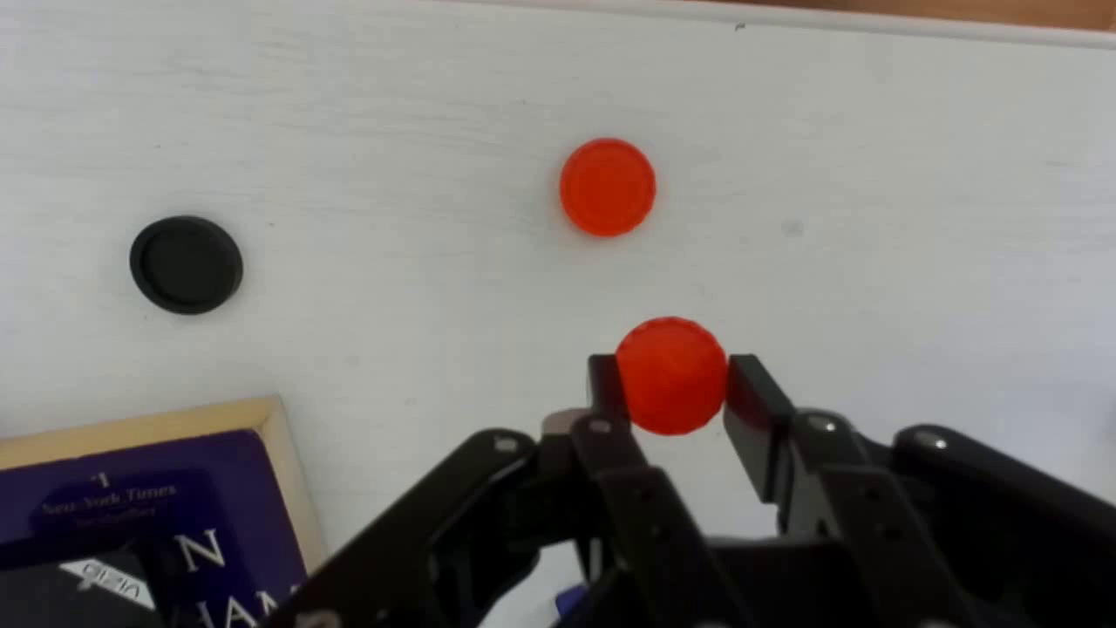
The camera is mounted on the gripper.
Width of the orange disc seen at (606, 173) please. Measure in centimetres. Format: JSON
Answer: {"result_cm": 3.1}
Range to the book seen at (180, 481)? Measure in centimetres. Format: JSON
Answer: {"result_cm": 20.0}
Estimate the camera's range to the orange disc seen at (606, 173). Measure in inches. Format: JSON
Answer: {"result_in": 8.1}
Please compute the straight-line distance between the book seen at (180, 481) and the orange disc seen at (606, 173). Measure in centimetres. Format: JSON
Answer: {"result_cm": 16.6}
